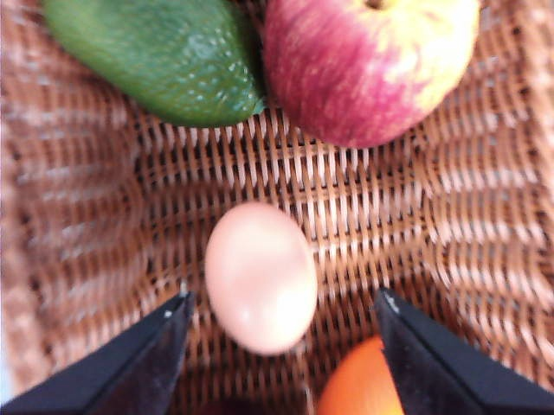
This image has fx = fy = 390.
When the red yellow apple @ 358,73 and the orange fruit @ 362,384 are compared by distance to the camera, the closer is the red yellow apple.
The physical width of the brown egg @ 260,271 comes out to four centimetres.
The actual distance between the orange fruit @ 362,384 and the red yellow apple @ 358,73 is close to eleven centimetres.
